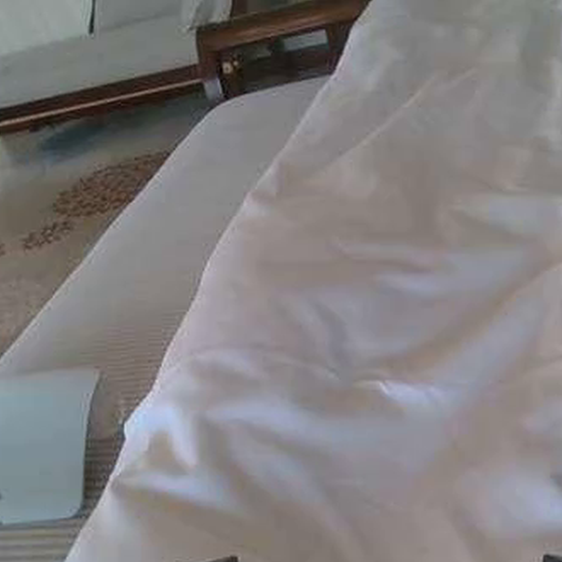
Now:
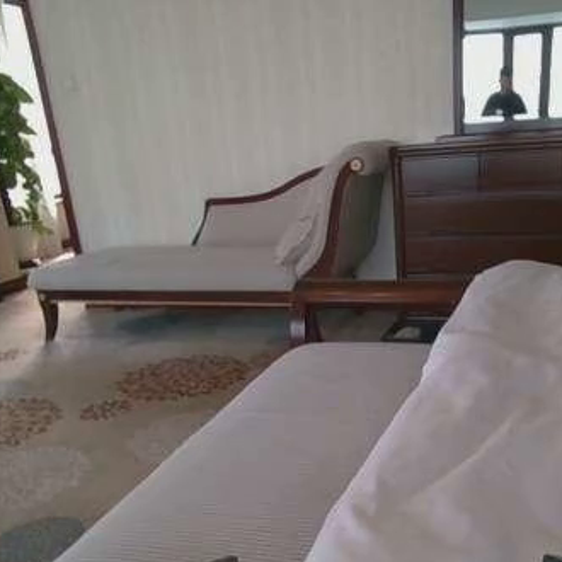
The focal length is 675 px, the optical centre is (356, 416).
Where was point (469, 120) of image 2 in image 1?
out of view
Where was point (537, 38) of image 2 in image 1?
out of view
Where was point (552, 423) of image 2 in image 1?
[474, 78]
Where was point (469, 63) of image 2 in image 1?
out of view
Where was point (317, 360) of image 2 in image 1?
[239, 112]
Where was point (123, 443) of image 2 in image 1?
[73, 263]
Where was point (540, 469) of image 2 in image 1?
[461, 122]
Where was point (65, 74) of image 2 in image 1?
out of view
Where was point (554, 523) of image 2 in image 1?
[476, 166]
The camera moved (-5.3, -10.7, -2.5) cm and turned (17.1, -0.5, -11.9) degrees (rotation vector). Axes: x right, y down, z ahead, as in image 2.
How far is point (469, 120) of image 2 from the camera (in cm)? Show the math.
Same point in image 1: out of view, so can't triangulate
Depth by eye: about 326.3 cm
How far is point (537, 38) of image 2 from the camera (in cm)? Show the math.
Same point in image 1: out of view, so can't triangulate
Depth by eye: about 307.2 cm
